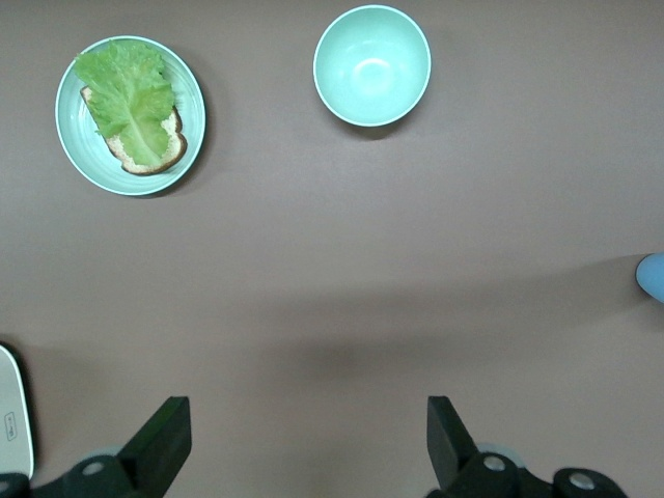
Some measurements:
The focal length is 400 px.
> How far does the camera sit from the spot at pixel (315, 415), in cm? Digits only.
56.5
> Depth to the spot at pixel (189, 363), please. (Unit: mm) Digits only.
569
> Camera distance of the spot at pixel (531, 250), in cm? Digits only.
52.0
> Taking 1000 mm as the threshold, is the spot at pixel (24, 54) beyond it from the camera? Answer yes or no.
no
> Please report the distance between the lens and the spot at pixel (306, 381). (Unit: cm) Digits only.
56.0
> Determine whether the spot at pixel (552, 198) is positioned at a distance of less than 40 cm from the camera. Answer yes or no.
no
